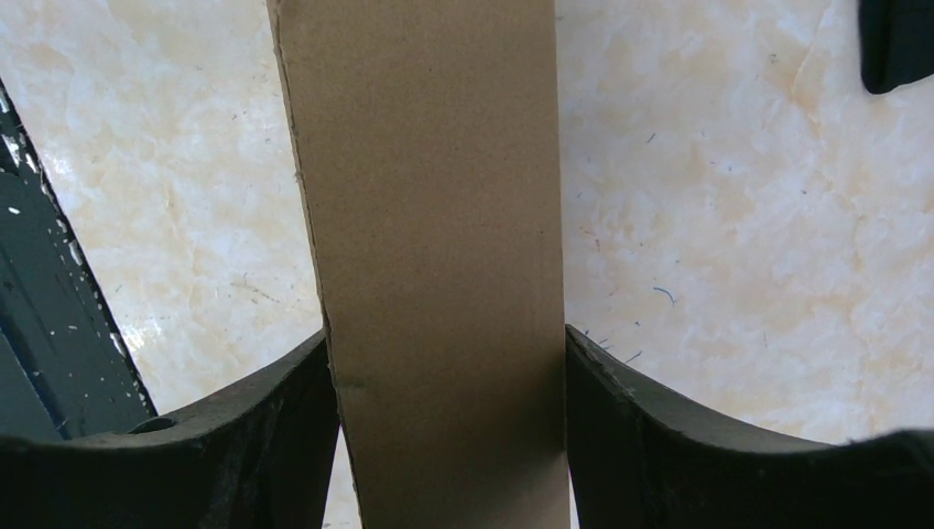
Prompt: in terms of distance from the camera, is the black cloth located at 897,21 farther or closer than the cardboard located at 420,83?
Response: farther

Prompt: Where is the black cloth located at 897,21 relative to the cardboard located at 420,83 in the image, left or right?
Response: right

